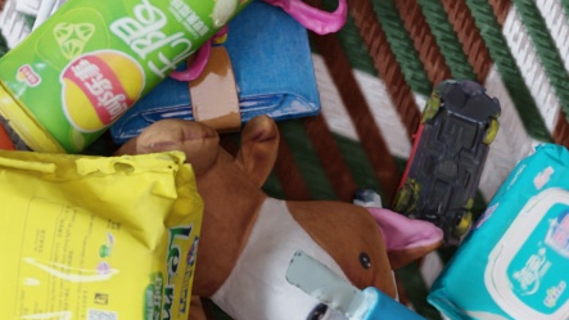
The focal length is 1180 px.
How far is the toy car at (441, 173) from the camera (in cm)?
74.2
